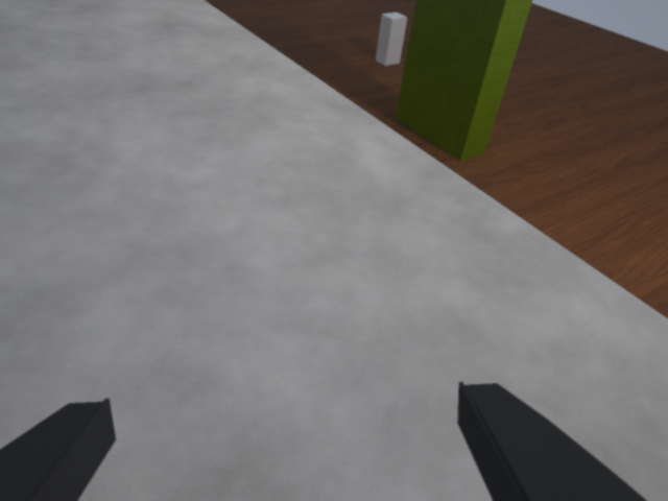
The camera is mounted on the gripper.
Input: Report the depth value at the point at x=661, y=383. [centimeters] Tell me briefly.
Output: 26 cm, roughly.
Input: i need the depth for the point at x=463, y=111
[centimeters] Tell me briefly.
Output: Roughly 223 cm.
Input: What is the distance between the point at x=503, y=375 and the point at x=661, y=383, measured point to point? [centimeters] Tell me briefly.
Output: ~8 cm
Input: depth of the point at x=58, y=387
[centimeters] Tell me briefly.
Output: Roughly 23 cm from the viewpoint.
